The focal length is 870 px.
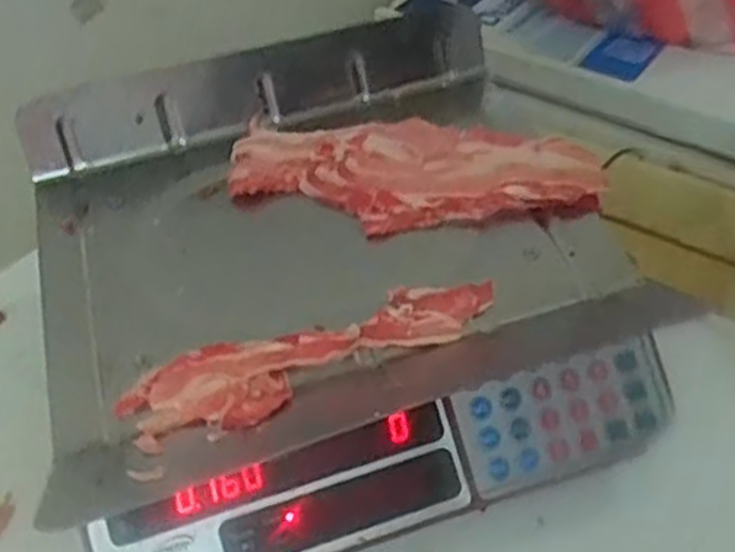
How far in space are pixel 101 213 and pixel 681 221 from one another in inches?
21.35

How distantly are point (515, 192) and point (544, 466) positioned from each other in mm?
175

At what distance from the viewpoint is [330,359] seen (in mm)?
488

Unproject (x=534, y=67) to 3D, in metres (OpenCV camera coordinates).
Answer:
(0.174, -0.217, 0.903)

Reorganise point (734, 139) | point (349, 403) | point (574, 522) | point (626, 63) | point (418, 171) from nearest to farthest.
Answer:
point (349, 403) → point (574, 522) → point (418, 171) → point (734, 139) → point (626, 63)

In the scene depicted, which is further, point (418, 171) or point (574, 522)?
point (418, 171)

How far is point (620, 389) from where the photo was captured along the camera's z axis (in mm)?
519

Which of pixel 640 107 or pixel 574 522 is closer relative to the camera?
pixel 574 522

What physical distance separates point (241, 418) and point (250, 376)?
42mm

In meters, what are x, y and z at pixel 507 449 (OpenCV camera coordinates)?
(0.083, 0.102, 0.510)

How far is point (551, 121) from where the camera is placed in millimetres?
900

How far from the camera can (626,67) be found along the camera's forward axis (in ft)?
2.908

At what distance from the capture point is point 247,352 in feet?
1.615

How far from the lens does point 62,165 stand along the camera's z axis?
0.622m

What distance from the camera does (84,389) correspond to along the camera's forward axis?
1.593ft

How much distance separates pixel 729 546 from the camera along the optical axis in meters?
0.514

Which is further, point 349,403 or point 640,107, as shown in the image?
point 640,107

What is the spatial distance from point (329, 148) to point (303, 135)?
27 mm

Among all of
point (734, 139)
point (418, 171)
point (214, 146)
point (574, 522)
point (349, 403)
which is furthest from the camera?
point (734, 139)

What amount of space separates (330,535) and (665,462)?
0.208m

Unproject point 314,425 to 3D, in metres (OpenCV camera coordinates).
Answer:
(-0.027, 0.077, 0.448)

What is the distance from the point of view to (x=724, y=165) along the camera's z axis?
81.6cm

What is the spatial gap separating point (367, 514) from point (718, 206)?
20.06 inches
